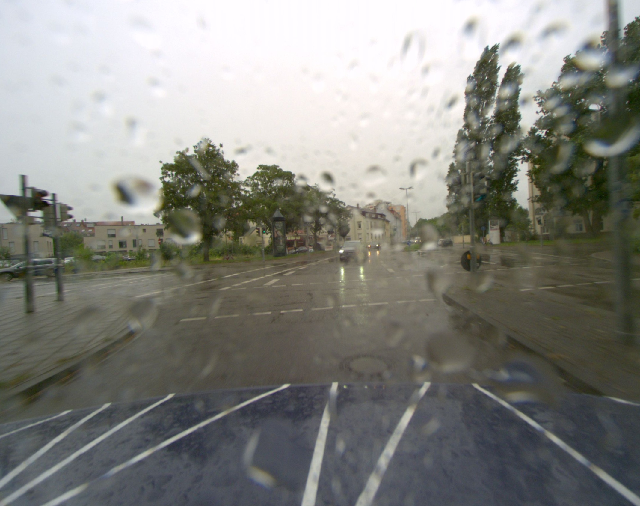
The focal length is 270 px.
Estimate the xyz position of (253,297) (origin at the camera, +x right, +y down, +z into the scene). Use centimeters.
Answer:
(-206, 142, 887)

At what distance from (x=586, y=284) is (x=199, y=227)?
28.6 meters

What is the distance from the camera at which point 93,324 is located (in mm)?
6374

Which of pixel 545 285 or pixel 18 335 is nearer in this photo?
pixel 18 335

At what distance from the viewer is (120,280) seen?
55.6ft

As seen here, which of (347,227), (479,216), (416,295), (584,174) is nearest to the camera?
(416,295)

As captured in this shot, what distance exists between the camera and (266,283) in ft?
38.7

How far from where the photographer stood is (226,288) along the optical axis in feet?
36.3

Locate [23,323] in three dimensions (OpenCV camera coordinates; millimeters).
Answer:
(-6951, 1641, 6911)

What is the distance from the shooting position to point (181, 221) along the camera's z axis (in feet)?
103

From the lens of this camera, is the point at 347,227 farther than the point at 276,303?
Yes

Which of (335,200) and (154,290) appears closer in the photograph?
(154,290)

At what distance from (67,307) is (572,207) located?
175ft

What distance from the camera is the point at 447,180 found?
48.2 meters

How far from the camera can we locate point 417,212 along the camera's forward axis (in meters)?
69.1

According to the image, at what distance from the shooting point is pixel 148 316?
23.7ft

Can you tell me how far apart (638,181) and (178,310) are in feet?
95.0

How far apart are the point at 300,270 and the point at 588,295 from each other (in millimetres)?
12357

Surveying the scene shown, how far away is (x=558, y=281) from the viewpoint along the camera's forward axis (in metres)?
8.72

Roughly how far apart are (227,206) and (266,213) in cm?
482

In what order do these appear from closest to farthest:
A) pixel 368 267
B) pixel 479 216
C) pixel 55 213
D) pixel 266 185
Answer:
pixel 55 213 → pixel 368 267 → pixel 266 185 → pixel 479 216

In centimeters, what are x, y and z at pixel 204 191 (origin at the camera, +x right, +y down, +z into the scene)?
(-1061, -573, 2579)

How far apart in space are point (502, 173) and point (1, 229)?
98.7 metres
